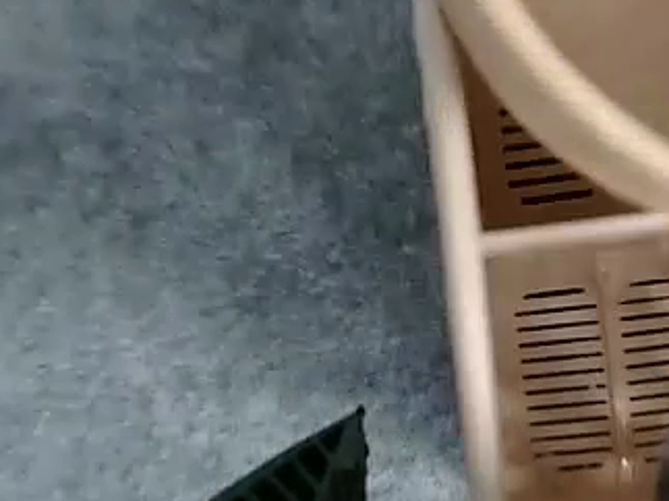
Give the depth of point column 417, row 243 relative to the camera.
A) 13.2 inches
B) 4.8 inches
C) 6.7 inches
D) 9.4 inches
D
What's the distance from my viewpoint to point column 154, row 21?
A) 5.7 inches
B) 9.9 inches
B
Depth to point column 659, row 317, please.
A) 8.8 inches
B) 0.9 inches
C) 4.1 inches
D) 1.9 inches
A
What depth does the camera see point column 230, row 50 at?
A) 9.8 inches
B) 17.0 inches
A
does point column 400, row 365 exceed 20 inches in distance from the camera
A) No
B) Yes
A
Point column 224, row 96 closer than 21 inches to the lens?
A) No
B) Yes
B
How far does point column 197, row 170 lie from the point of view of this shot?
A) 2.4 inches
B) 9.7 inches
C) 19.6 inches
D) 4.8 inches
B
